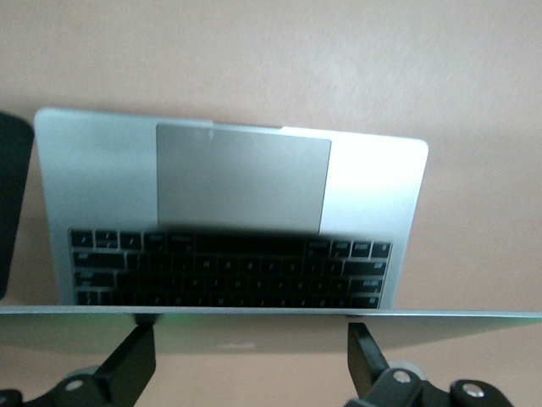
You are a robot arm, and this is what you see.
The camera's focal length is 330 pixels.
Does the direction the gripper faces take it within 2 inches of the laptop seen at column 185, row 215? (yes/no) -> No
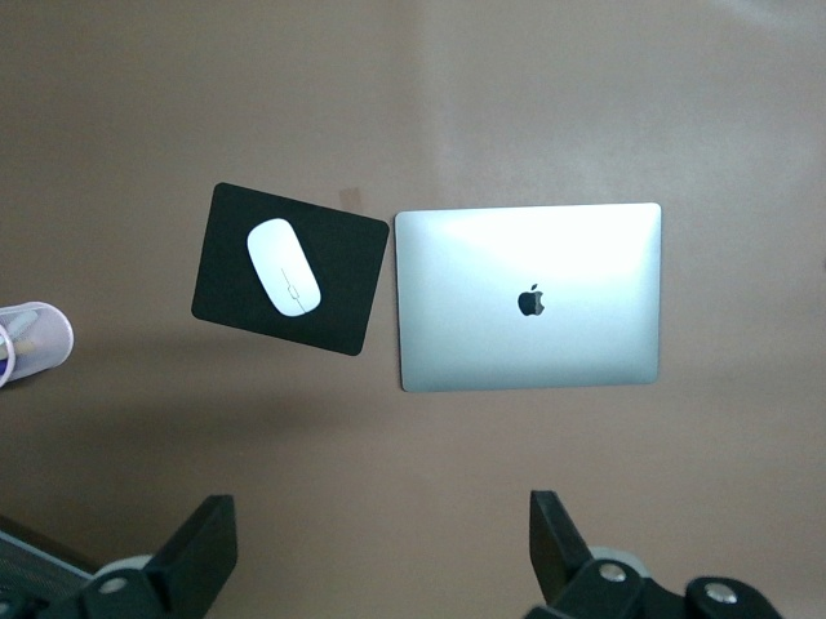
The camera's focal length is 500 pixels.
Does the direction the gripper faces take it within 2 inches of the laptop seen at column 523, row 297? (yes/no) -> No
